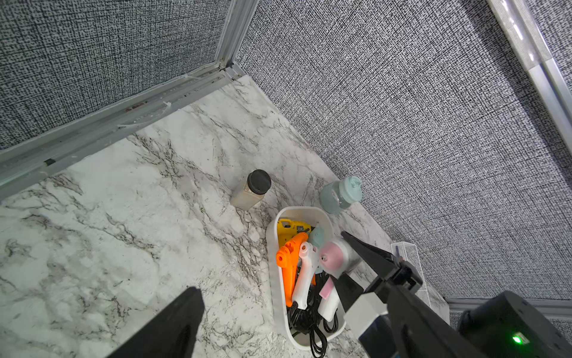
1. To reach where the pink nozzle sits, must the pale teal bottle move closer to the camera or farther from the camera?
Closer
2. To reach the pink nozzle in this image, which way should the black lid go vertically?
Down
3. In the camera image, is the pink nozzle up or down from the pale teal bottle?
Down
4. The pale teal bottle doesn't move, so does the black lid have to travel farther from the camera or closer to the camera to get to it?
Farther
